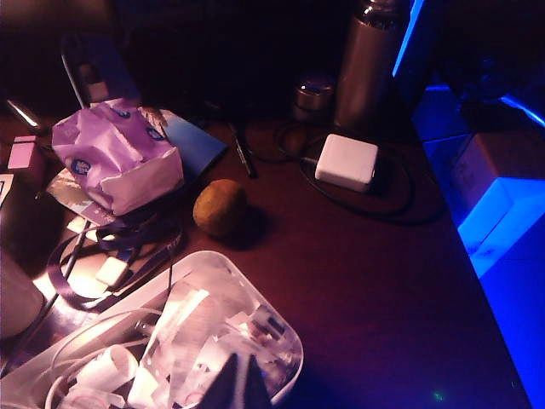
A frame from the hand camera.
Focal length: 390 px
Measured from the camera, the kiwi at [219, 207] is 44.9 cm away.
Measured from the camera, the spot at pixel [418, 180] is 57.3 cm away.
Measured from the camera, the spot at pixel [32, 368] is 31.6 cm away.
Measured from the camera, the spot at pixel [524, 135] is 61.1 cm away.
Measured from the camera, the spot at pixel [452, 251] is 50.0 cm away.
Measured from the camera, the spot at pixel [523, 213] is 60.7 cm away.
